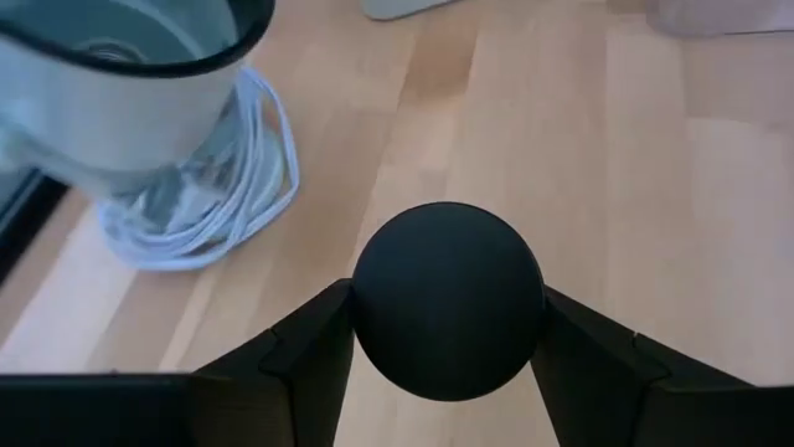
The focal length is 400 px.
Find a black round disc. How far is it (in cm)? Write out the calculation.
Location: (448, 299)
Opposite edges: (354, 270), (540, 332)
Size in the image = √((540 − 354)² + (332 − 270)²) = 196 px
Physical size ≈ 4.6 cm
Distance from the camera = focal length × physical size ÷ size in the image = 400 × 4.6 ÷ 196 = 9.4 cm
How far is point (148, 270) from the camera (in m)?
0.259
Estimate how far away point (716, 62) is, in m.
0.264
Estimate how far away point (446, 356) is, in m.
0.093
